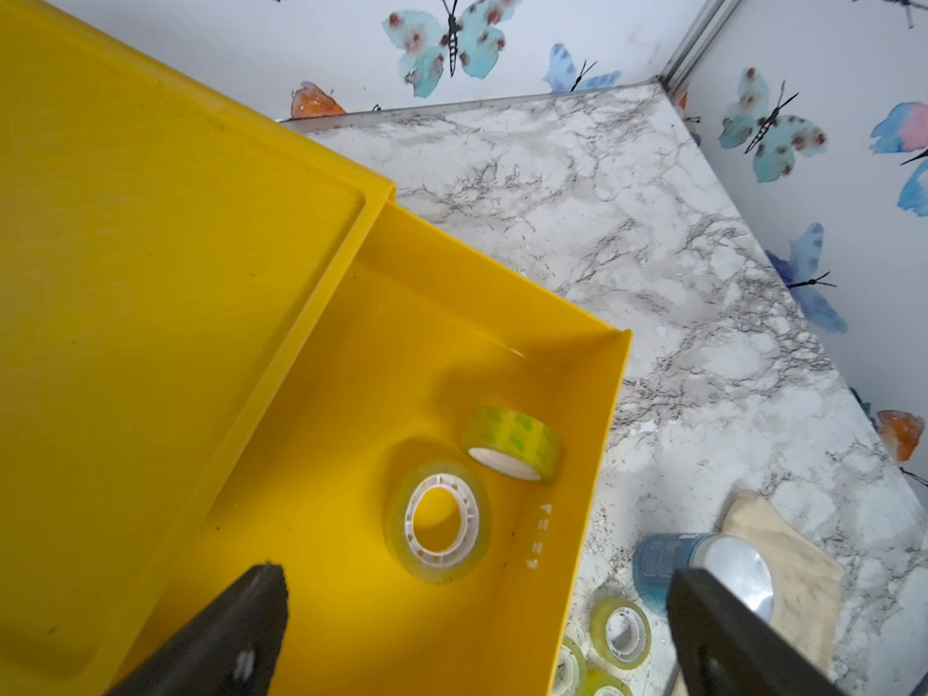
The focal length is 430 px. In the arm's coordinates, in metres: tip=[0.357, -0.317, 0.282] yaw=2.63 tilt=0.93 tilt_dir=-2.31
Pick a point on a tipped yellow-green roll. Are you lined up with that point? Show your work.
Tipped yellow-green roll: pixel (511, 443)
Going straight down, the gripper lands at: (410, 570)
Gap right in the image: about 0.037 m
Gap up in the image: about 0.046 m
Image right, in the arm's axes = (cos(yaw), sin(yaw)) = (cos(2.63), sin(2.63)) = (-0.872, 0.490)
Image up, in the arm's axes = (-sin(yaw), cos(yaw)) = (-0.490, -0.872)
Move = gap right * image right + gap up * image up = 0.037 * (-0.872, 0.490) + 0.046 * (-0.490, -0.872) = (-0.055, -0.022) m
Target = tip + move = (0.357, -0.317) + (-0.055, -0.022) = (0.302, -0.339) m
Distance to move = sqrt((-0.055)^2 + (-0.022)^2) = 0.059 m
Lined up (within 0.02 m)? 0.059 >= 0.02, so no
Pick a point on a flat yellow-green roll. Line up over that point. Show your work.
Flat yellow-green roll: pixel (438, 519)
Going straight down, the gripper lands at: (410, 570)
Gap right in the image: about 0.013 m
Gap up in the image: about 0.019 m
Image right, in the arm's axes = (cos(yaw), sin(yaw)) = (cos(2.63), sin(2.63)) = (-0.872, 0.490)
Image up, in the arm's axes = (-sin(yaw), cos(yaw)) = (-0.490, -0.872)
Move = gap right * image right + gap up * image up = 0.013 * (-0.872, 0.490) + 0.019 * (-0.490, -0.872) = (-0.021, -0.010) m
Target = tip + move = (0.357, -0.317) + (-0.021, -0.010) = (0.336, -0.327) m
Distance to move = sqrt((-0.021)^2 + (-0.010)^2) = 0.023 m
Lined up to begin with (within 0.02 m)? 0.023 >= 0.02, so no
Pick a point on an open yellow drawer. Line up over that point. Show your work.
Open yellow drawer: pixel (600, 428)
Going straight down, the gripper lands at: (410, 570)
Gap right in the image: about 0.071 m
Gap up in the image: about 0.050 m
Image right, in the arm's axes = (cos(yaw), sin(yaw)) = (cos(2.63), sin(2.63)) = (-0.872, 0.490)
Image up, in the arm's axes = (-sin(yaw), cos(yaw)) = (-0.490, -0.872)
Move = gap right * image right + gap up * image up = 0.071 * (-0.872, 0.490) + 0.050 * (-0.490, -0.872) = (-0.086, -0.009) m
Target = tip + move = (0.357, -0.317) + (-0.086, -0.009) = (0.271, -0.326) m
Distance to move = sqrt((-0.086)^2 + (-0.009)^2) = 0.086 m
Lined up to begin with (within 0.02 m)? 0.086 >= 0.02, so no
